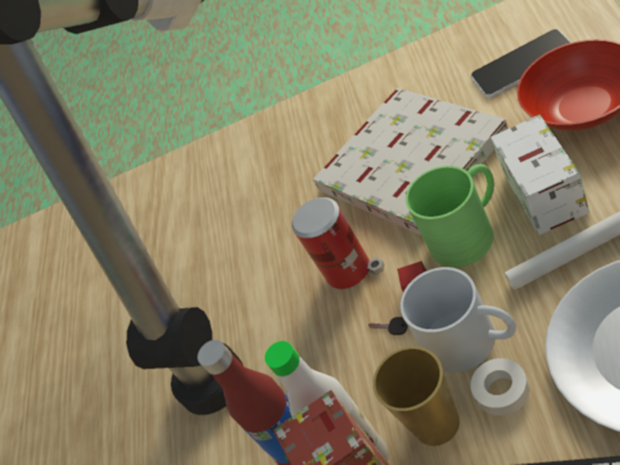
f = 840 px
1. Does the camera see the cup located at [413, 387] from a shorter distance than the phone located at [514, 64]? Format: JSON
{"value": true}
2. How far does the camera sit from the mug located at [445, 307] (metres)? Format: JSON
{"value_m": 1.034}
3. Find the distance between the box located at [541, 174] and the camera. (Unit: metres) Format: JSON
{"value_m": 1.027}
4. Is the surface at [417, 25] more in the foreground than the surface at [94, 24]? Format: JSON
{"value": false}
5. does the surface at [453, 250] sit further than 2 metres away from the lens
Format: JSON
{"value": false}
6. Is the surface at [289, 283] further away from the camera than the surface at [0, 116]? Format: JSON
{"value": false}
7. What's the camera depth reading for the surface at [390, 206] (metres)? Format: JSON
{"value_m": 1.167}
